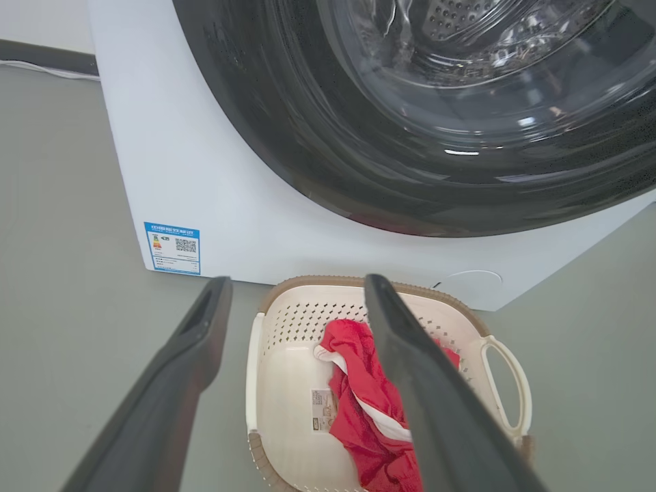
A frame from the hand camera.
the depth at the basket at pixel column 291, row 383?
0.486 meters
Please give distance of point column 252, row 279 from point column 306, row 348.
0.137 meters
For this image, determine the depth of point column 529, row 27.
0.300 meters
What's the z-distance of point column 548, row 408 from the camera?
0.583 meters
Compare the depth of point column 270, row 248 and point column 467, row 136; which is closer to the camera?
point column 467, row 136
